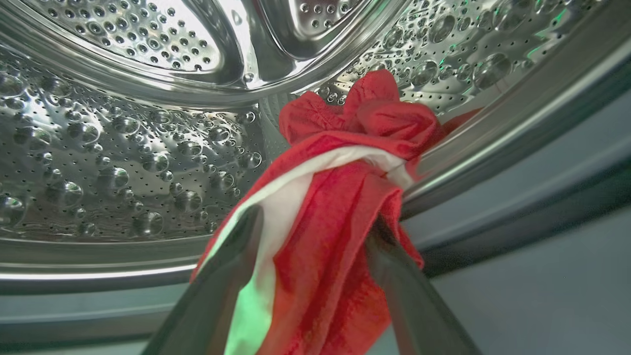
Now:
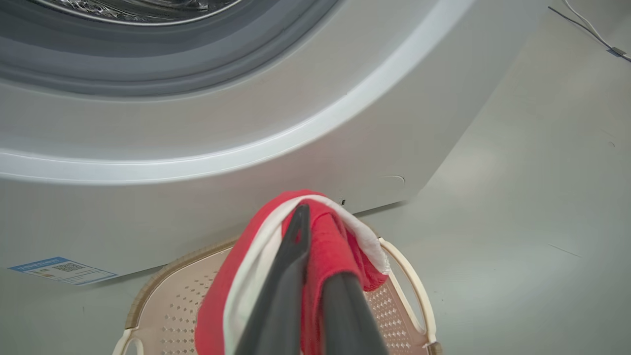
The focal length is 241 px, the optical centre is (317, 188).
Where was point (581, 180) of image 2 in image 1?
out of view
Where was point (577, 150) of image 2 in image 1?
out of view
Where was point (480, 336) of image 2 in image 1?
out of view
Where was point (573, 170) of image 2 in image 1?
out of view
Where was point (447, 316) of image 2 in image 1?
out of view
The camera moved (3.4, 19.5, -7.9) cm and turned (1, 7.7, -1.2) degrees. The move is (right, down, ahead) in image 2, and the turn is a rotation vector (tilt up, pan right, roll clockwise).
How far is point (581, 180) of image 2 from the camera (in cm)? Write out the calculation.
Match in image 1: out of view, so can't triangulate
Estimated depth ~ 48.8 cm
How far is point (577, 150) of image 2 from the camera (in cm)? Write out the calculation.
Match in image 1: out of view, so can't triangulate
Estimated depth ~ 52.9 cm
